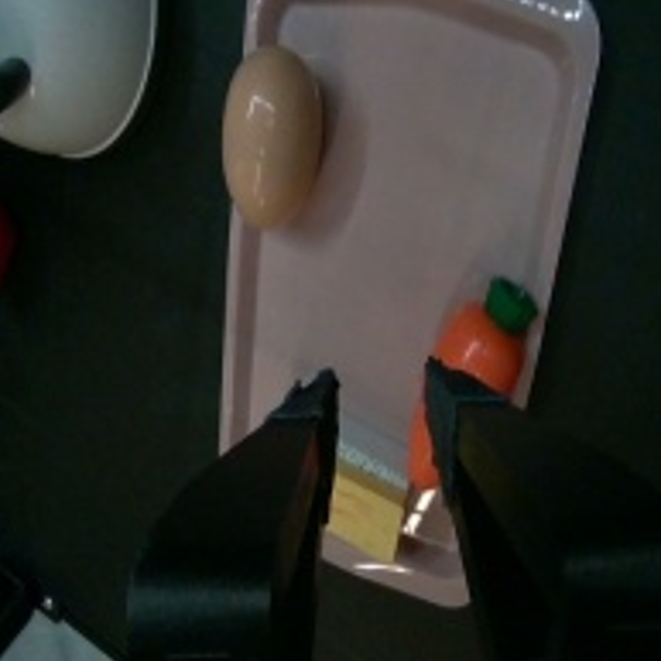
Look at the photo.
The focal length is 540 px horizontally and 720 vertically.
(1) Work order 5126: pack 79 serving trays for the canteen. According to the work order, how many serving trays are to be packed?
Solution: 79 serving trays
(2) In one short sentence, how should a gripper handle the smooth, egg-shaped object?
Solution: Grip it gently around its middle so it doesn't slip or roll away.
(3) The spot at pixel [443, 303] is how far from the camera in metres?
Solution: 0.228
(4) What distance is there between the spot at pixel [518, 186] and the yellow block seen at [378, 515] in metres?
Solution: 0.116
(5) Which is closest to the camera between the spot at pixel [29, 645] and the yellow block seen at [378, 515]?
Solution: yellow block seen at [378, 515]
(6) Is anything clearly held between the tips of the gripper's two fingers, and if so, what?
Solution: No, nothing clearly held
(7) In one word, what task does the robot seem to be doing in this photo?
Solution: Grasping
